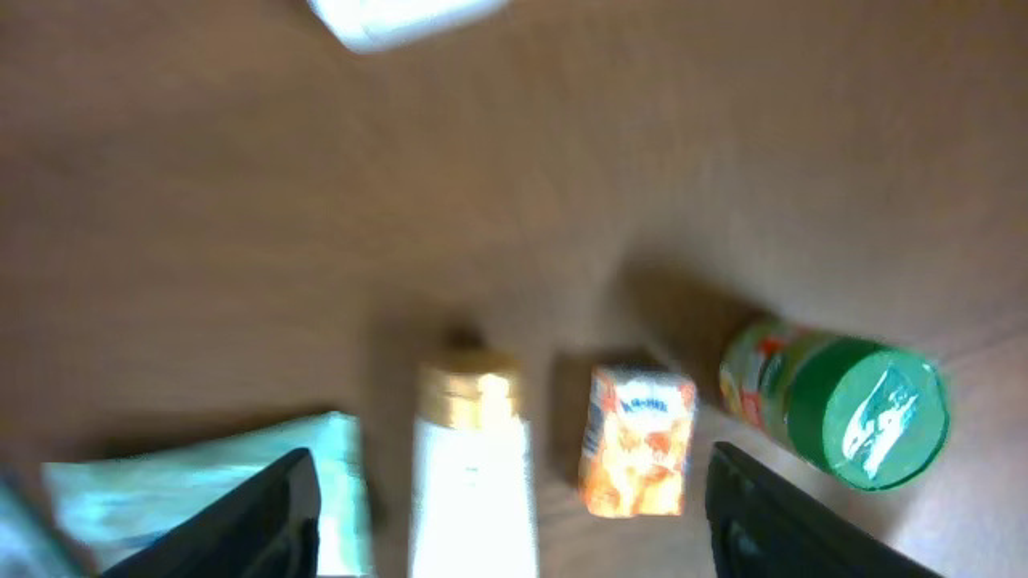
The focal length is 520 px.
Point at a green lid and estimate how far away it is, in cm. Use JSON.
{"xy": [869, 415], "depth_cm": 22.6}
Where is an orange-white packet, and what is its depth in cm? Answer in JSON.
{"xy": [633, 463], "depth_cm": 27.2}
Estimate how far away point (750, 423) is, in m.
0.279
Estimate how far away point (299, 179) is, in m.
0.258
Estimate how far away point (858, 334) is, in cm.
31.9
